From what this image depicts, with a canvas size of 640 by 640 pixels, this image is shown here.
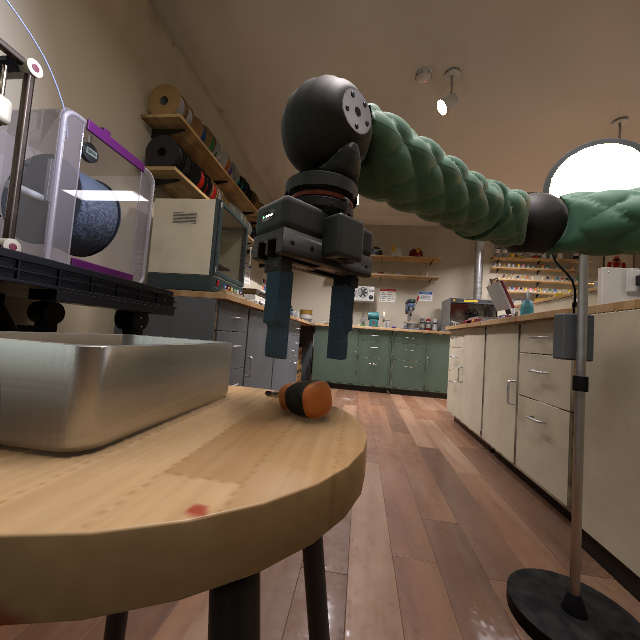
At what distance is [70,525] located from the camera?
0.112 m

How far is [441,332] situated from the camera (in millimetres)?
4075

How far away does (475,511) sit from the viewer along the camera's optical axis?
52.79 inches

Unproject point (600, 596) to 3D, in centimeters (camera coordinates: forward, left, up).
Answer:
(86.9, -77.6, -76.5)

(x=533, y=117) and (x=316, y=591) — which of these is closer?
(x=316, y=591)

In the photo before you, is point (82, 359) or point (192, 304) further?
point (192, 304)

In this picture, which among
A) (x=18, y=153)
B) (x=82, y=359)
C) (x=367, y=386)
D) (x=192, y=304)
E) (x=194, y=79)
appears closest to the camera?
(x=82, y=359)

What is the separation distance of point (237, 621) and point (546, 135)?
3.550m

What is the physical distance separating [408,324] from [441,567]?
3.618 meters

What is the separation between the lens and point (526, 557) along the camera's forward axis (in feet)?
3.495

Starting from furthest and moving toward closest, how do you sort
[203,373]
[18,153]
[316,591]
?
[18,153]
[316,591]
[203,373]

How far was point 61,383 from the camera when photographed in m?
0.169

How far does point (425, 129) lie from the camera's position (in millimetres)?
2648

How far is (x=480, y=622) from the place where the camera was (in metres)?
0.799

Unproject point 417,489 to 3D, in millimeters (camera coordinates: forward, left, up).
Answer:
(1505, -467, -812)

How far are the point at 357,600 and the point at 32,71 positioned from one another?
1.614 meters

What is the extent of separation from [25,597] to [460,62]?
9.037ft

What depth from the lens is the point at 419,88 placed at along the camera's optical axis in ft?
7.310

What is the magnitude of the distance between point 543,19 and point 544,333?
172.2 centimetres

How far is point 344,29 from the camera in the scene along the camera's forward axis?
1843 mm

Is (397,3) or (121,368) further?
(397,3)

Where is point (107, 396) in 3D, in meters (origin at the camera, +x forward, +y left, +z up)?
(0.181, 0.123, -0.044)

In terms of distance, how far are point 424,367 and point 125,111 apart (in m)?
3.839
